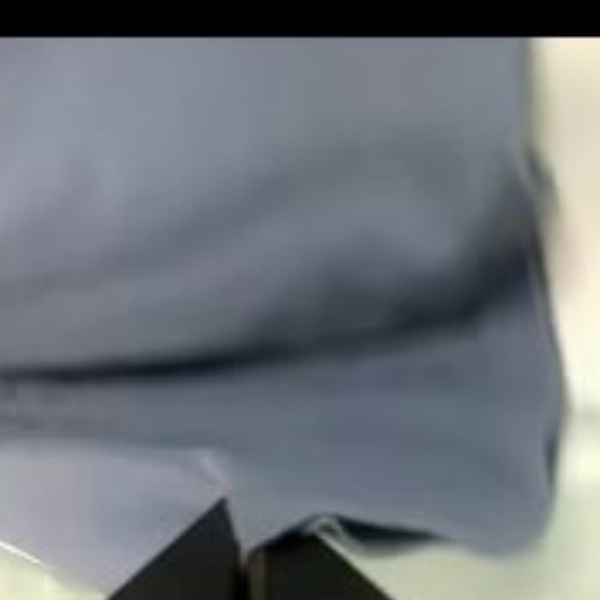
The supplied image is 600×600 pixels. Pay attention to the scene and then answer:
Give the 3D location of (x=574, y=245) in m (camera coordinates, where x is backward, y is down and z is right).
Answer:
(-0.211, -0.014, 0.071)

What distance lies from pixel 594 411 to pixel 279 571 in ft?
0.373

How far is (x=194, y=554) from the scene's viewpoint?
148 millimetres

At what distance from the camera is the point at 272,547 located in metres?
0.157

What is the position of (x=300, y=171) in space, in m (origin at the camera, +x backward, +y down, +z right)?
(-0.264, -0.043, 0.000)

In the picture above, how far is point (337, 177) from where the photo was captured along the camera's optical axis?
0.846ft

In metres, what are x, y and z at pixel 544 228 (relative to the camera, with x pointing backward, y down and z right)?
(-0.216, -0.019, 0.065)

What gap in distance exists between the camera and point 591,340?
213mm

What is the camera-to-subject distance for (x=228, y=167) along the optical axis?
279 millimetres

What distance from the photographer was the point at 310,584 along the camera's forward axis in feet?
0.445

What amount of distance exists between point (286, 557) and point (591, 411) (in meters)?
0.109

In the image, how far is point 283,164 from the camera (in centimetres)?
26.7

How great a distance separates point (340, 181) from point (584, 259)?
82 millimetres

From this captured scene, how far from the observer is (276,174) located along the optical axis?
26.9cm

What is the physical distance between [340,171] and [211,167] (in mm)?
52

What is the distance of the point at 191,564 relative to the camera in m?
0.143

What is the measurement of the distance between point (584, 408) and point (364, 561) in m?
0.109

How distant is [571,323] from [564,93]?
0.194 ft
